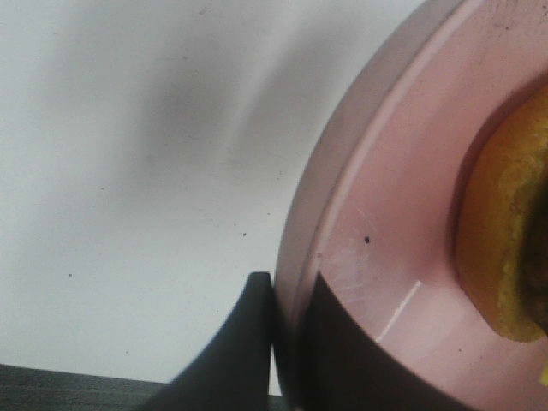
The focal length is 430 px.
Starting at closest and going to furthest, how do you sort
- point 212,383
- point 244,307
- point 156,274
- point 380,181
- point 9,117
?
1. point 212,383
2. point 244,307
3. point 380,181
4. point 9,117
5. point 156,274

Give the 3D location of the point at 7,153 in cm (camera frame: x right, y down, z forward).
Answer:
(-10.5, -1.4, 17.1)

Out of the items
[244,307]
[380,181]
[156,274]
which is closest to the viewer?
[244,307]

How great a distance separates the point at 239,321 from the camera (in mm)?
87

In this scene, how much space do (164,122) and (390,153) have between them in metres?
0.110

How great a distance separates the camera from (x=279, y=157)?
22.9cm

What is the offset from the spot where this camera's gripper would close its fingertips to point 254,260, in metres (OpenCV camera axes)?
(-0.011, 0.009, 0.122)

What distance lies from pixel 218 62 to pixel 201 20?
0.019 metres

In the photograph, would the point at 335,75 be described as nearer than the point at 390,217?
No

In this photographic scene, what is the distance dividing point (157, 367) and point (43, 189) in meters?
0.115

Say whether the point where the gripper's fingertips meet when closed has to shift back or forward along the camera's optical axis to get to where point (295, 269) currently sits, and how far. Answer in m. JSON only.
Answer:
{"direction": "back", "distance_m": 0.028}

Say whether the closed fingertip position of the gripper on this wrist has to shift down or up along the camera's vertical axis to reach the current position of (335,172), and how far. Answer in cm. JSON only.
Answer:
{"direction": "up", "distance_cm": 3.5}

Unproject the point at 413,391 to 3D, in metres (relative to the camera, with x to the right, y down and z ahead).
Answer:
(0.021, 0.031, 0.066)

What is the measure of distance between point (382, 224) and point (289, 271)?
5.1cm

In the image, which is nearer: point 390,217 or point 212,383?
point 212,383

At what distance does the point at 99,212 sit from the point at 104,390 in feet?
0.319

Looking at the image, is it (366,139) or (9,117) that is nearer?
(366,139)

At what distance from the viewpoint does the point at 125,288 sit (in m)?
0.211

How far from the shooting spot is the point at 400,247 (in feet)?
0.471

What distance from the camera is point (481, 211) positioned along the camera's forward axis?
0.143 metres

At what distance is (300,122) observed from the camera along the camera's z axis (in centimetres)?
22.8

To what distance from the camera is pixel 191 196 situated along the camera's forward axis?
0.213m

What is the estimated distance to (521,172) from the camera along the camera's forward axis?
135mm

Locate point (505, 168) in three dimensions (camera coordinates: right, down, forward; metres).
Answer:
(0.074, -0.007, 0.138)

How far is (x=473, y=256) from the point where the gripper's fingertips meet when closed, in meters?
0.073

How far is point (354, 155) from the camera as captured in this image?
0.084 metres

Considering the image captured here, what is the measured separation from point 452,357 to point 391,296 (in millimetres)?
43
